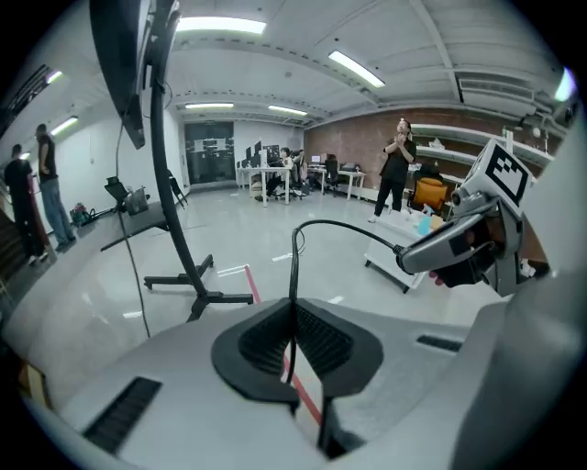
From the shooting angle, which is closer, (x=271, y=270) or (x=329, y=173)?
(x=271, y=270)

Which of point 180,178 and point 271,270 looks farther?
point 180,178

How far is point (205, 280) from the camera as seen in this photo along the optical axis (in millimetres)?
931

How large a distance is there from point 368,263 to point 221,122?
593.1 centimetres

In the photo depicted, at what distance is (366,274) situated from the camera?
3.463ft

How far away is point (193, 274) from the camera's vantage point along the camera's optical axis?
0.592 metres

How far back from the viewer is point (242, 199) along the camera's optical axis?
3328 mm

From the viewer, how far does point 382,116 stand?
262.7 cm

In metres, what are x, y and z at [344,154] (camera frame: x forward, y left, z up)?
(4.049, -1.706, 2.578)

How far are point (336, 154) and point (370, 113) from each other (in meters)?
1.744

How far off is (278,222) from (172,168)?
3263mm

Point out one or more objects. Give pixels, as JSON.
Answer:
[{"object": "cord", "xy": [294, 274]}]

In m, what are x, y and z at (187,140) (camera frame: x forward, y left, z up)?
(3.677, 3.729, 3.277)

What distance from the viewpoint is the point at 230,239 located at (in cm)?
152.4

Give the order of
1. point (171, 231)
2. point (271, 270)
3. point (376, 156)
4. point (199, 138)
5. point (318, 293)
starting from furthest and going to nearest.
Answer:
point (199, 138)
point (376, 156)
point (271, 270)
point (318, 293)
point (171, 231)

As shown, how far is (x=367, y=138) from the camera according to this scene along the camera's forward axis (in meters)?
3.239

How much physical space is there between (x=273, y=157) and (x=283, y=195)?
3.768ft

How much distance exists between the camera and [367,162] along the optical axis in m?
3.464
